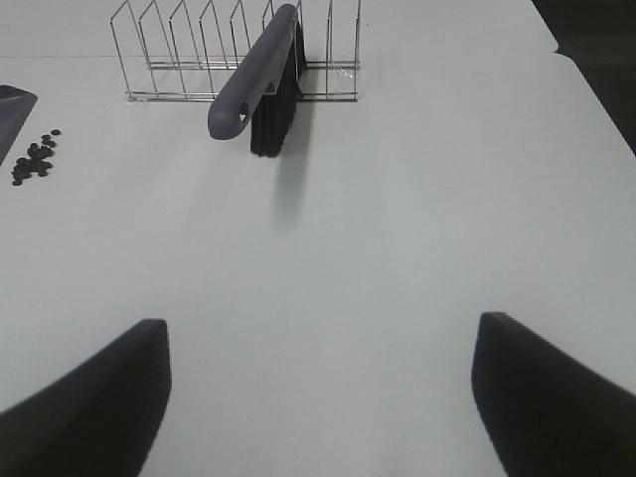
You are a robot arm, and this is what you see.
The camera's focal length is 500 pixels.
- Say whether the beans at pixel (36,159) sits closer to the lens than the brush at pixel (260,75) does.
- No.
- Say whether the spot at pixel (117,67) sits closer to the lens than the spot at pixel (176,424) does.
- No.
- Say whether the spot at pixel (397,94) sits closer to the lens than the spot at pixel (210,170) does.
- No.
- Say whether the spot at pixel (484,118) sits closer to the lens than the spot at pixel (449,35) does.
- Yes.
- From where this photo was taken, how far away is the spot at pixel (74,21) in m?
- 0.821m.
